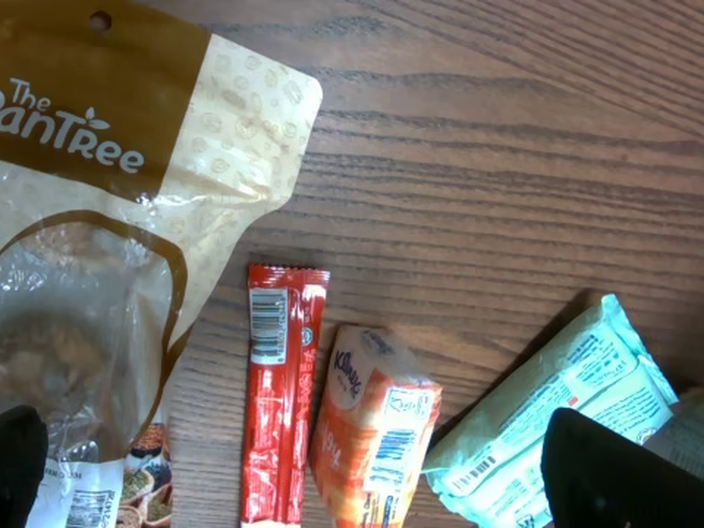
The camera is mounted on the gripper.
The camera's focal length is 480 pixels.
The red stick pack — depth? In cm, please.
19.6cm.
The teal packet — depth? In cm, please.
22.4cm.
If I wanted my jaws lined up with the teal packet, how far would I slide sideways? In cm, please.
Right by 14.5cm.
